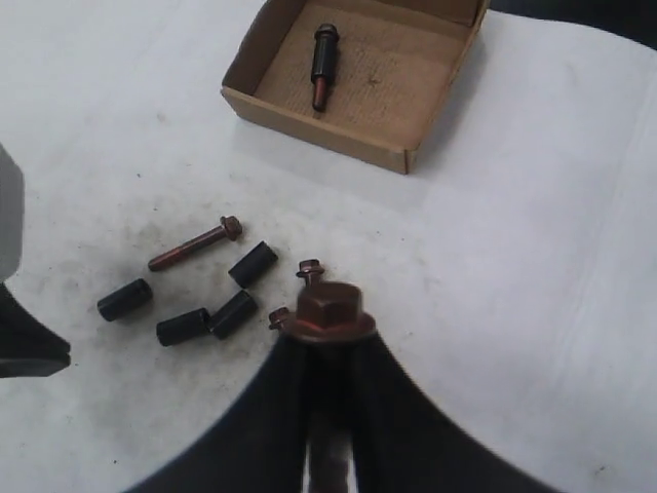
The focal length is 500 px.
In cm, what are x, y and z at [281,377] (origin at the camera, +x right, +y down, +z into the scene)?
(-0.8, 2.8, 9.1)

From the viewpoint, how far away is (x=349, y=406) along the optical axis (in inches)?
4.25

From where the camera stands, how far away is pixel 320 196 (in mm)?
380

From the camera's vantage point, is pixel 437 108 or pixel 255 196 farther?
pixel 255 196

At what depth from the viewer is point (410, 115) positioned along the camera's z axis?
389 mm

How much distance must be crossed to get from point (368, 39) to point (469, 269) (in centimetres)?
20.9

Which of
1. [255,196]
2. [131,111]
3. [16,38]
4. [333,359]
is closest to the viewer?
[333,359]

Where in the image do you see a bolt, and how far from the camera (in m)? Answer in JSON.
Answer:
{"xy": [329, 305], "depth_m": 0.105}

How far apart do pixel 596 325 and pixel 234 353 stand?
23.8 cm

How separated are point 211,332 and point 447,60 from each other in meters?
0.27

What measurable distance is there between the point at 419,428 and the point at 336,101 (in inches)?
13.92

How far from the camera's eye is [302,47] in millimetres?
428

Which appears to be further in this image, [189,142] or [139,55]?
[139,55]

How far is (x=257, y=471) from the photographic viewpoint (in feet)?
0.21

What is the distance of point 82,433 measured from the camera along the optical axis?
34.6 centimetres

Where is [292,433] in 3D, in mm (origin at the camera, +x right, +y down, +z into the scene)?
(-5, 31, 75)

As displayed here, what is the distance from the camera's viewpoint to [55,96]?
17.75 inches

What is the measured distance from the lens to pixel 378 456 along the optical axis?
0.240ft
